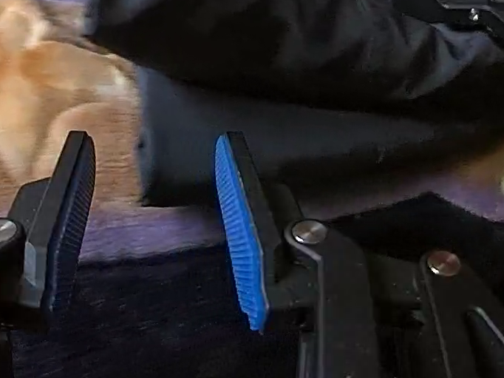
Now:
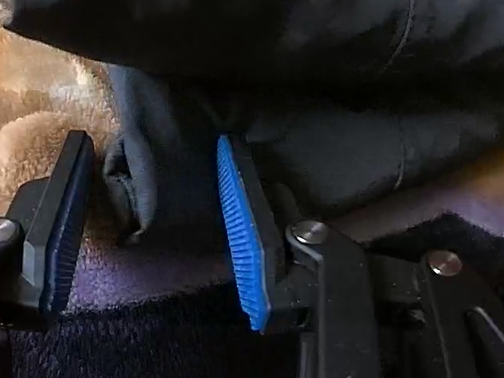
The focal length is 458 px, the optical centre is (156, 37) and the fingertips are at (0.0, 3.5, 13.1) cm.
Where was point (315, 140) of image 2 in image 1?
[309, 126]
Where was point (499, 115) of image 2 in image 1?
[475, 109]
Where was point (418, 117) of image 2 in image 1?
[398, 109]
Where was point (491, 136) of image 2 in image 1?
[468, 126]
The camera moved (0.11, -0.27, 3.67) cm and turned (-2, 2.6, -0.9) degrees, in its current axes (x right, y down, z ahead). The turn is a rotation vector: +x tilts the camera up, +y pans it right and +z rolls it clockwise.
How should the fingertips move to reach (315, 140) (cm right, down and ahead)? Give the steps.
Same point in image 1: (309, 126)
Lens distortion: significant, but it mostly cancels in the depth
With the camera's turn undone = (309, 126) rotated by (2, -2.6, 0.9) degrees = (284, 111)
Shift in x = 284 − 315 = -31 px
Pixels from centre = 284 − 156 = 128 px
Depth = (focal length × move right − pixels from centre × move ahead) / shift = (458 × 0.11 − 128 × 3.67) / (-31) = (50.38 − 469.76) / (-31) = -419.38 / (-31) = 13.5 cm
Right of the camera ≈ 5.0 cm
Down from the camera ≈ 3.2 cm
From the fingertips = (right, down, depth) − fingertips = (5.0, 3.2, 13.5) − (0.0, 3.5, 13.1) = (5.0, -0.3, 0.4) cm
Would the fingertips close on that exact spot? no
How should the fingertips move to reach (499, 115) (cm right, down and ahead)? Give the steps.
Same point in image 1: (475, 109)
Lens distortion: too large to triangulate
Depth ≈ 14.4 cm
Right of the camera ≈ 13.8 cm
Down from the camera ≈ 3.1 cm
From the fingertips = (right, down, depth) − fingertips = (13.8, 3.1, 14.4) − (0.0, 3.5, 13.1) = (13.8, -0.4, 1.3) cm
Would the fingertips close on that exact spot? no
